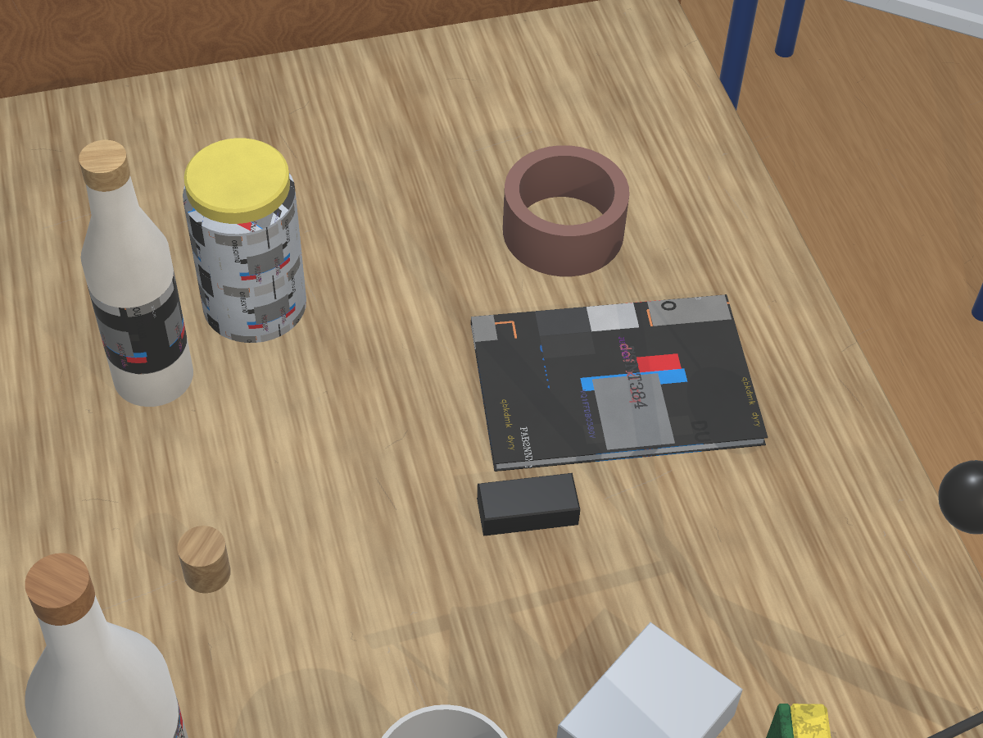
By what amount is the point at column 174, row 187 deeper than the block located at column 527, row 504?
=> The point at column 174, row 187 sits 20.8 cm further back.
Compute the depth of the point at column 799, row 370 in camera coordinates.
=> I'd say 123.7 cm.
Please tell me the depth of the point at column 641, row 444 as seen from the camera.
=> Depth: 117.9 cm.
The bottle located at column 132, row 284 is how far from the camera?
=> It's about 109.3 cm away.
